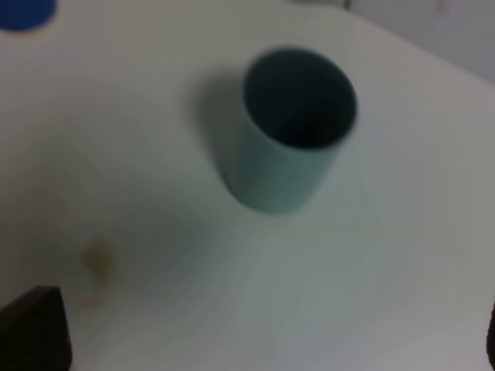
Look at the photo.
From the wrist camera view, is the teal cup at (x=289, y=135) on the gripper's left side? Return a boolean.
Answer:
false
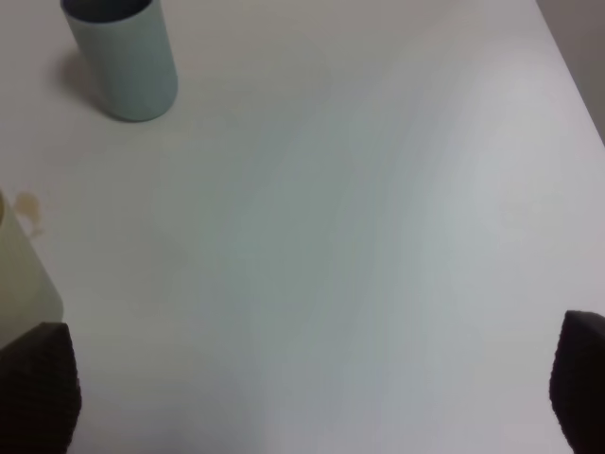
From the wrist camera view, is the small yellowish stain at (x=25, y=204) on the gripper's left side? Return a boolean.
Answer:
true
